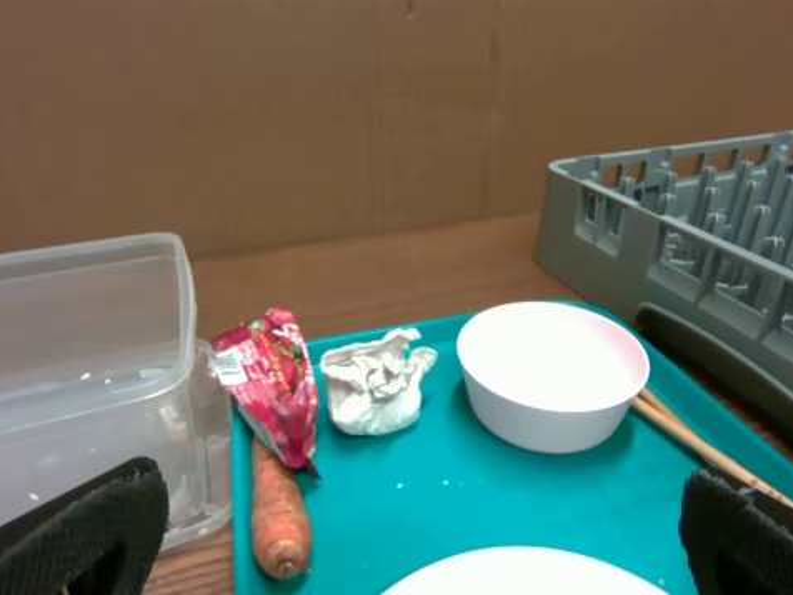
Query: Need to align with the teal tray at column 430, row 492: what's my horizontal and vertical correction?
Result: Right: 0.3cm and down: 16.2cm
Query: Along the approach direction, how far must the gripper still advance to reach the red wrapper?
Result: Around 23.8cm
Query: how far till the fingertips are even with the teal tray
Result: Around 15.5cm
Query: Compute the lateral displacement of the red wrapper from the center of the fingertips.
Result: Left: 10.9cm
